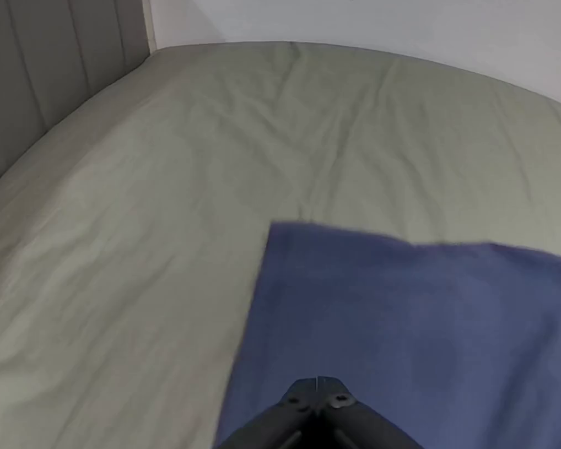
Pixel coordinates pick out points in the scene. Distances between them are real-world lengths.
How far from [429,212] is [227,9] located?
2.737 feet

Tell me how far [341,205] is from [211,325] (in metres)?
0.178

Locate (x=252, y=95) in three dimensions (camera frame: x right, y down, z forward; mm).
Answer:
(-53, -228, 528)

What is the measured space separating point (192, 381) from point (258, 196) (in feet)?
0.652

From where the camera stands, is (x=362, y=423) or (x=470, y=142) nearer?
(x=362, y=423)

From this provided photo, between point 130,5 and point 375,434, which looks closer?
point 375,434

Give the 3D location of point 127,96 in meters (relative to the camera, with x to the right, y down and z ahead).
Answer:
(-0.322, -0.270, 0.580)

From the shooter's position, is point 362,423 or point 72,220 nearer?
point 362,423

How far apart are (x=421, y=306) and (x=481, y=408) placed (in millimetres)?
96

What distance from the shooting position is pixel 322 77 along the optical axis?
0.593 metres

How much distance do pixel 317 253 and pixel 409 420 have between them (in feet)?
0.515

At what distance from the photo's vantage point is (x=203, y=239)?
294mm

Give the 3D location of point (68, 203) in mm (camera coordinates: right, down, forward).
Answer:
(-272, -32, 346)

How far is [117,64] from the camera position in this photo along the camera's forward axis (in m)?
0.694

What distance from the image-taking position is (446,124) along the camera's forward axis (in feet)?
1.529

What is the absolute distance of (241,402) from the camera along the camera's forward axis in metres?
0.188

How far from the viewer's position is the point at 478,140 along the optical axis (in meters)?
0.434

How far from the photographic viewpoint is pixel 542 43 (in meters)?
0.613

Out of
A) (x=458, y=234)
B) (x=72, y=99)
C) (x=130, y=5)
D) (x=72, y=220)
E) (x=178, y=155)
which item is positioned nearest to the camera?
(x=458, y=234)

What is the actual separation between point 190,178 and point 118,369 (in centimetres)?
22.8

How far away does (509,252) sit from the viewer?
26.8 centimetres

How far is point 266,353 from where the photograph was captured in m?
0.213

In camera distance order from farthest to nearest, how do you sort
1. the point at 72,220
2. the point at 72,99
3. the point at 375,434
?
1. the point at 72,99
2. the point at 72,220
3. the point at 375,434
